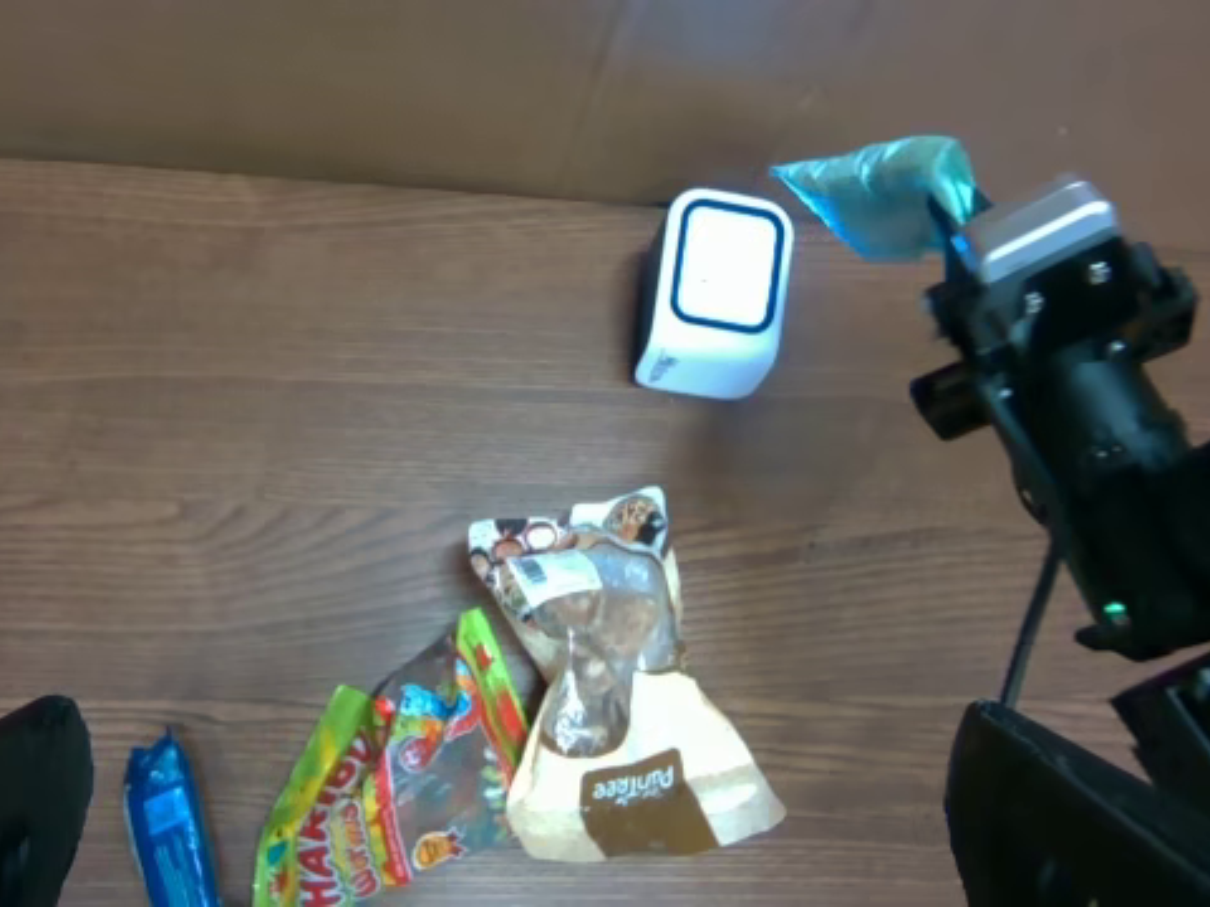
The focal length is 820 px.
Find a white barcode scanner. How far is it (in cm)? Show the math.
Position in the image: (717, 265)
Opposite edges: (699, 393), (726, 193)
Apparent size = √((726 − 699)² + (393 − 193)²) = 202 px
Actual size ≈ 13.7 cm
Depth = focal length × actual size / apparent size = 820 × 13.7 / 202 = 55.6 cm
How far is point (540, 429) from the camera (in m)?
0.576
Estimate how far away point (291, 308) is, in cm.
57.9
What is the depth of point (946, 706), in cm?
55.3
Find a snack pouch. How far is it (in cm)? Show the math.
Position in the image: (639, 779)
Opposite edges: (582, 503), (653, 849)
Apparent size = √((653 − 582)² + (849 − 503)²) = 353 px
Actual size ≈ 21.0 cm
Depth = focal length × actual size / apparent size = 820 × 21.0 / 353 = 48.8 cm
